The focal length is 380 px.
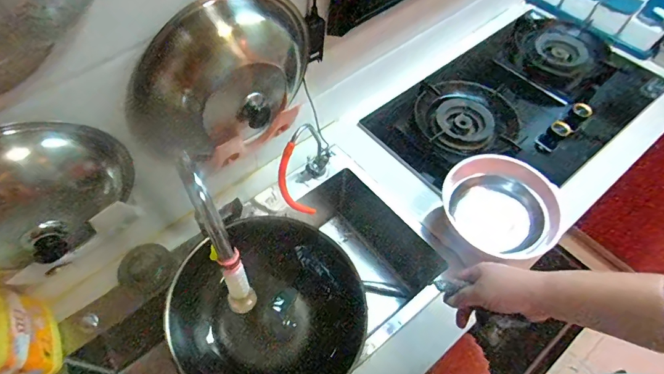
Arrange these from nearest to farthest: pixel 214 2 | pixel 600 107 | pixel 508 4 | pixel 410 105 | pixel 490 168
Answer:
1. pixel 214 2
2. pixel 490 168
3. pixel 410 105
4. pixel 600 107
5. pixel 508 4

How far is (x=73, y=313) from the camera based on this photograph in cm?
71.3

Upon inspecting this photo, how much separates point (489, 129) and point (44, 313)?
3.325 feet

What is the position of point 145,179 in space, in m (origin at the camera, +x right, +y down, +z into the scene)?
(-0.376, -0.014, 0.734)

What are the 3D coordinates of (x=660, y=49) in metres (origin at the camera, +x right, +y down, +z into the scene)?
(0.925, -0.393, 1.194)

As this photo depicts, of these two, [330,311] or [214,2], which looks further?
[330,311]

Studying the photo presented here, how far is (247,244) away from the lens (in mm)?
707

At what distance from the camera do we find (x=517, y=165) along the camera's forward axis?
838mm

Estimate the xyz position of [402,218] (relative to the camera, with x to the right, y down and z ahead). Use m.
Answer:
(0.151, 0.069, 0.869)

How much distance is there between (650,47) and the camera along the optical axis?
1201 millimetres

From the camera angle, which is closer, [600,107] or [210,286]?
[210,286]

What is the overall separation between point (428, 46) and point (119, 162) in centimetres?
125.0

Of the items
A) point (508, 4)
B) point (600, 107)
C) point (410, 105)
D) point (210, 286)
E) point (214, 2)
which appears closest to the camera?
point (214, 2)

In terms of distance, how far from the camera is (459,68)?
1.082m

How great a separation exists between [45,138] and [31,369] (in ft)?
1.295

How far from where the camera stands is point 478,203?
84.7 cm

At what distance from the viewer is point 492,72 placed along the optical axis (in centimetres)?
112.1

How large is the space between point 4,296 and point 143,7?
516 mm

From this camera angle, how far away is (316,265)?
0.725 meters

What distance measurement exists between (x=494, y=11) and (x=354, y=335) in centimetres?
121.0

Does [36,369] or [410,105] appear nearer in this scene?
[36,369]

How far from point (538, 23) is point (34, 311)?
4.497 feet

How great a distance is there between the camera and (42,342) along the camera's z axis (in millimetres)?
602
